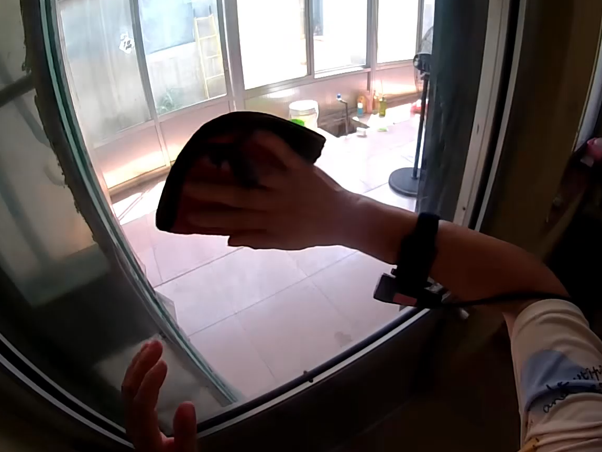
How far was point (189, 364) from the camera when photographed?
658mm

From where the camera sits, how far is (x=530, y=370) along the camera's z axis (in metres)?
0.20

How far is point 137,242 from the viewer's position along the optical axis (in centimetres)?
227.8

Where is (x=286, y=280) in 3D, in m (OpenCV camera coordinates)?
(-0.091, 0.325, 1.937)

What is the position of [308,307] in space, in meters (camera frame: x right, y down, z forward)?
(0.033, 0.452, 1.760)

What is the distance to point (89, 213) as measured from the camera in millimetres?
390

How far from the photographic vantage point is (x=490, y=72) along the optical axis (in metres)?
0.44

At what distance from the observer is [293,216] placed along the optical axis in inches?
11.75

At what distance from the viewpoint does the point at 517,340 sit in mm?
232

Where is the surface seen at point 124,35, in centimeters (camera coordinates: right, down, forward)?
(-347.4, -335.8, 458.0)

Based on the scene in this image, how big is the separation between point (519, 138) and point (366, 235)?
35.6cm

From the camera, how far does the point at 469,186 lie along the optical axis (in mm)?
610

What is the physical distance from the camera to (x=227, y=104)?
3.30 metres
